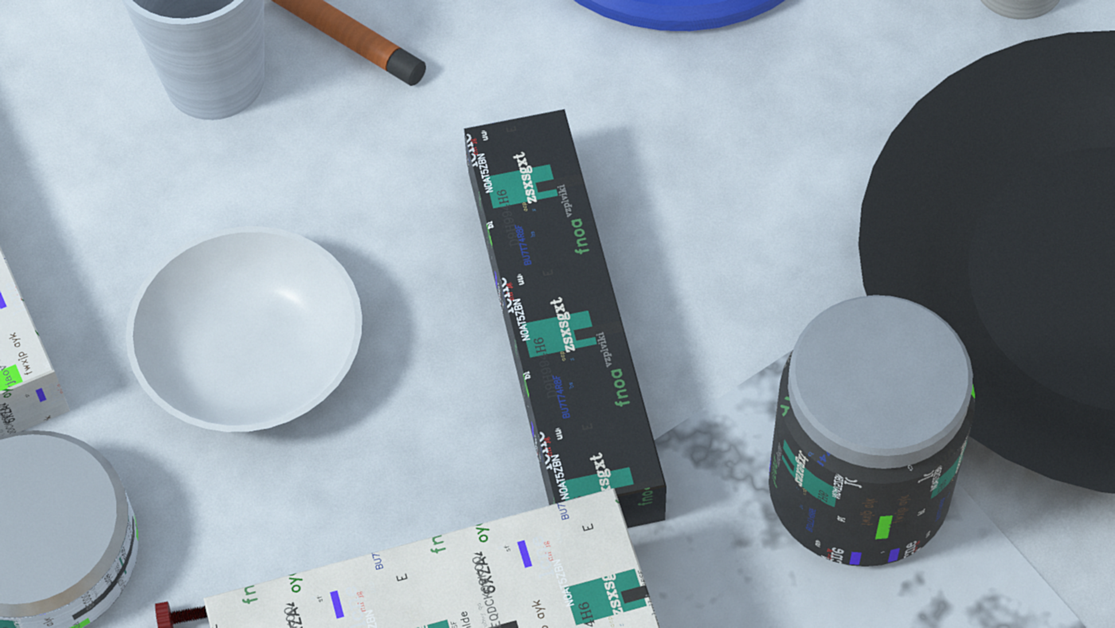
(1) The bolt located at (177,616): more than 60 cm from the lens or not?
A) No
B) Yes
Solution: B) Yes
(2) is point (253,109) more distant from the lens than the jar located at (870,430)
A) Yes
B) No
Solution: A) Yes
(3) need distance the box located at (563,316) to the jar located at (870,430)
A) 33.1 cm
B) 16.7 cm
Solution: B) 16.7 cm
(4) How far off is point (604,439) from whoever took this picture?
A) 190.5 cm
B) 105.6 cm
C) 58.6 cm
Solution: B) 105.6 cm
